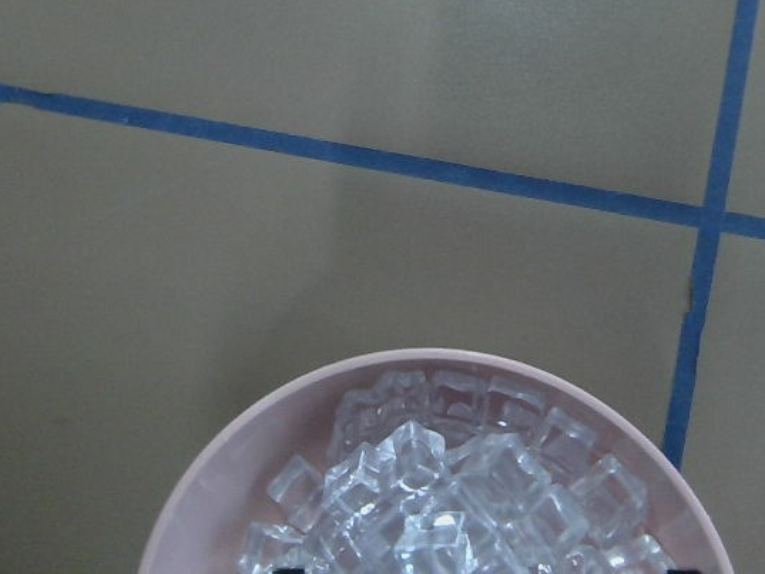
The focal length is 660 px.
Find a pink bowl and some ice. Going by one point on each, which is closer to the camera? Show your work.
Pink bowl: pixel (198, 531), depth ≈ 24.3 cm
Ice: pixel (297, 487), depth ≈ 27.9 cm
Compare the depths: 24.3 < 27.9
Closer to the camera: pink bowl
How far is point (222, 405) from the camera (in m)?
0.319
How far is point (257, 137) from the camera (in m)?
0.326
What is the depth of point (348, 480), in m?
0.259
